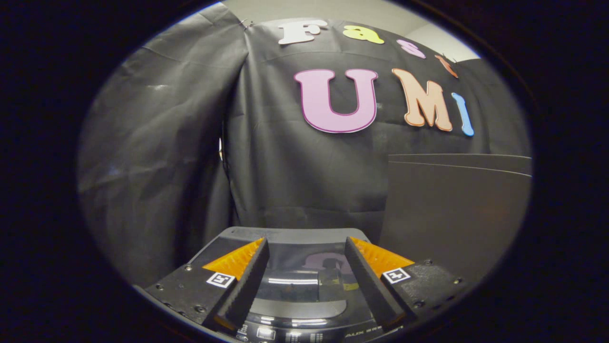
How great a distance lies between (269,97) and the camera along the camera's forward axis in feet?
1.557

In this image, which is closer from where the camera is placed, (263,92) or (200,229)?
(200,229)

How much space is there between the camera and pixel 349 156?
1.635ft

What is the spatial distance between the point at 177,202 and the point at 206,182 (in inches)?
5.35

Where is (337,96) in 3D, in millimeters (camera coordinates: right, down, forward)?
(100, -324, 472)

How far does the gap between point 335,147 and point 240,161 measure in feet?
1.044

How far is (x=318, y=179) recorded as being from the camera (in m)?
0.511

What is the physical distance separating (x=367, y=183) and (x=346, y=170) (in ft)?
0.303

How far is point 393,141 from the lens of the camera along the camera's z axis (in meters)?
0.479

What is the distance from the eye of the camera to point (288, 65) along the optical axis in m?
0.460

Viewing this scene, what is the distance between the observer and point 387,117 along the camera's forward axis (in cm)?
46.7

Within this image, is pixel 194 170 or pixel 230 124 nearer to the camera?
pixel 194 170

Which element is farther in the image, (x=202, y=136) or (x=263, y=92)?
(x=263, y=92)

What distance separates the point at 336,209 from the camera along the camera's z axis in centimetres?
52.2

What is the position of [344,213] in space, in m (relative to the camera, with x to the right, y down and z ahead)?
(0.123, 0.143, 0.523)

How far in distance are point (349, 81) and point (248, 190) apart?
22.53 inches

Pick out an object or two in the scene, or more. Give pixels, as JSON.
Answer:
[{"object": "washer", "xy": [305, 286]}]

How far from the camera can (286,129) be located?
1.612ft
